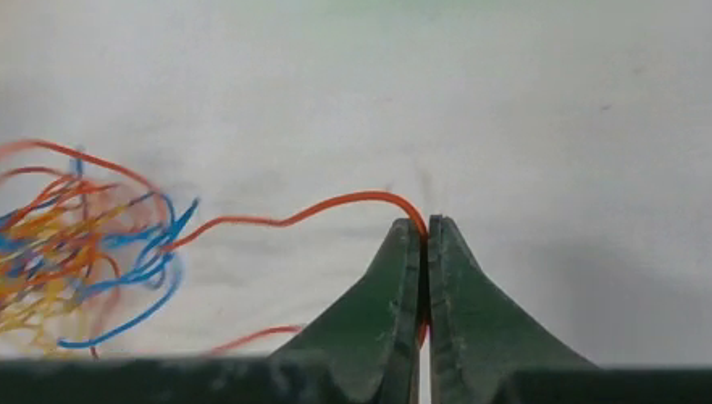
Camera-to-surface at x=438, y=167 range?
about 10.1in
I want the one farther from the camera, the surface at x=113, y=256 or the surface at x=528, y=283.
the surface at x=113, y=256
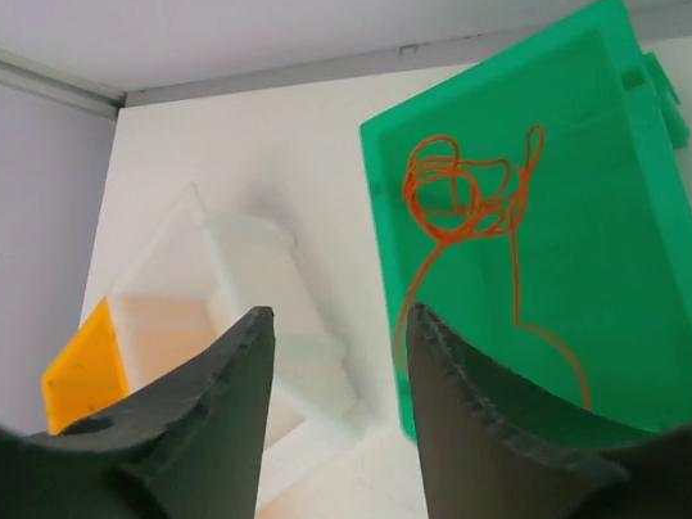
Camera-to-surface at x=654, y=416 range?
about 9.3in
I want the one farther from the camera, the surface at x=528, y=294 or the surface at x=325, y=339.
the surface at x=325, y=339
